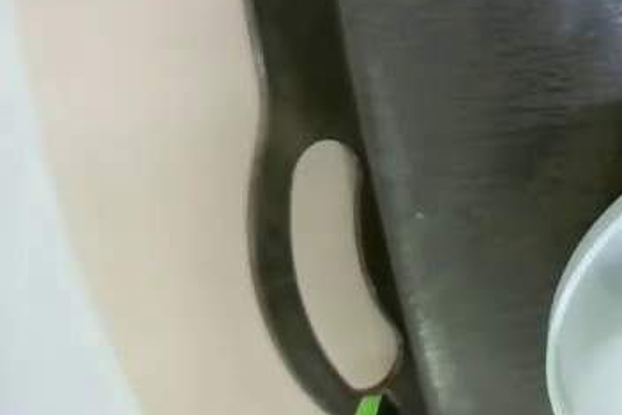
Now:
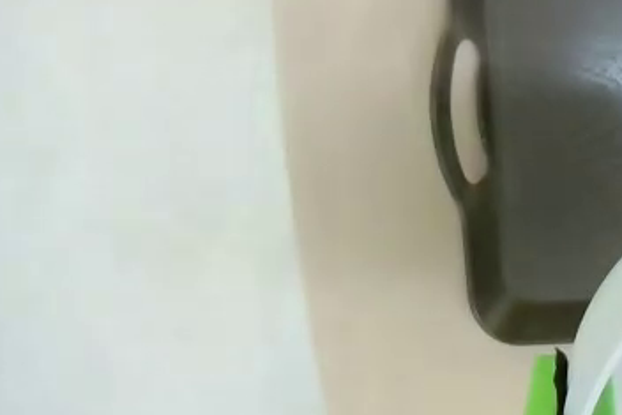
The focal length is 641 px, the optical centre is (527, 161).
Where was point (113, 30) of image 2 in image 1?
out of view
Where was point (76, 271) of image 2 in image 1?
out of view
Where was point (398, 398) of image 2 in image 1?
out of view
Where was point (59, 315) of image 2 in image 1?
out of view
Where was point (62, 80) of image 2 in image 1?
out of view
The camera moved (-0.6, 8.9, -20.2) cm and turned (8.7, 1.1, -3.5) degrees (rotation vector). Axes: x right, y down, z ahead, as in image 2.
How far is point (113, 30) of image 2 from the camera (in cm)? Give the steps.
Match in image 1: out of view, so can't triangulate
Depth by eye ~ 44.6 cm
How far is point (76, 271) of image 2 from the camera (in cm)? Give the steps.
Match in image 1: out of view, so can't triangulate
Depth by eye ~ 47.9 cm
